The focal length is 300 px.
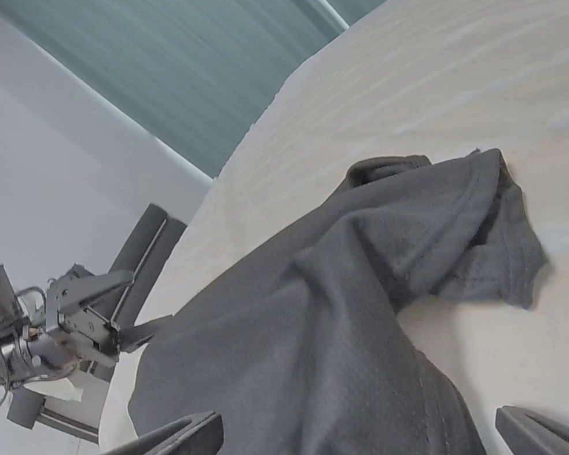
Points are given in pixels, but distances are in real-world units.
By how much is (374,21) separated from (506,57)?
74.0 centimetres

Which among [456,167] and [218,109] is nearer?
[456,167]

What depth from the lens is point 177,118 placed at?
2.13 m

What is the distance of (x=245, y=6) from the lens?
4.652 ft

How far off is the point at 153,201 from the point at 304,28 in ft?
4.92

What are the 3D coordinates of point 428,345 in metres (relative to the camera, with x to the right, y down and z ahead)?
(0.062, 0.052, 0.115)

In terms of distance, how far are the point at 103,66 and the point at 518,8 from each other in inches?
95.53

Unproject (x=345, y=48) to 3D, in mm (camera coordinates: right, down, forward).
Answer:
(145, -484, 744)

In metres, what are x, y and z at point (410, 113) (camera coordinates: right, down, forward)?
(0.109, -0.106, 0.248)

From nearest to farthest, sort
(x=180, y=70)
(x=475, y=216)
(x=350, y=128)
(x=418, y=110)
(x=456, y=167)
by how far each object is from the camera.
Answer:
(x=475, y=216)
(x=456, y=167)
(x=418, y=110)
(x=350, y=128)
(x=180, y=70)

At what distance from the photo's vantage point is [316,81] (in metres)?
0.73

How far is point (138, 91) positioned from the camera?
2001 millimetres

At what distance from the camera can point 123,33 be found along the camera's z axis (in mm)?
1676

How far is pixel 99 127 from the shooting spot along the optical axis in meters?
2.04

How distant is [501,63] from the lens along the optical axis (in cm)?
18.7

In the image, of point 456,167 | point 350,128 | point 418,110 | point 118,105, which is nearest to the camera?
point 456,167

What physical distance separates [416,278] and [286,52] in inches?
69.30

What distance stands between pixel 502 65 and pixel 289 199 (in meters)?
0.25

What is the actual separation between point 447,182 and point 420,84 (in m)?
0.20

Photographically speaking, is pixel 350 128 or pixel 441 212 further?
pixel 350 128

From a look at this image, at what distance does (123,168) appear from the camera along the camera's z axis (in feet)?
6.82

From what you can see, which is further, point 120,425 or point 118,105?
point 118,105

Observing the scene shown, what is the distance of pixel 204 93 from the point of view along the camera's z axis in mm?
1923
